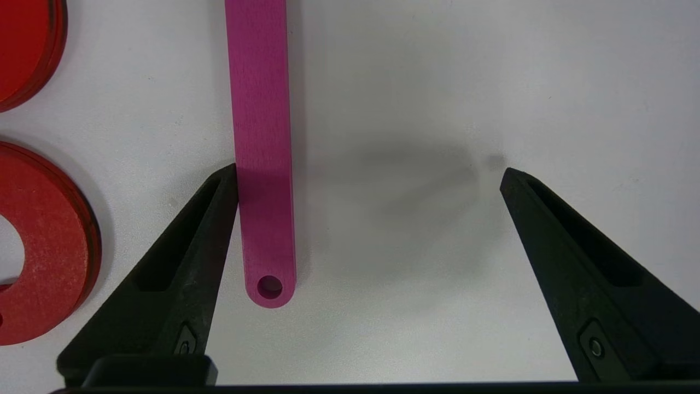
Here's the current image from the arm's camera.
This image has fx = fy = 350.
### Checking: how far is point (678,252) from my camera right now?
Roughly 13.1 cm.

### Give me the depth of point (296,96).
Roughly 10.9 cm.

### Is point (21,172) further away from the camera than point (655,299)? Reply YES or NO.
YES.

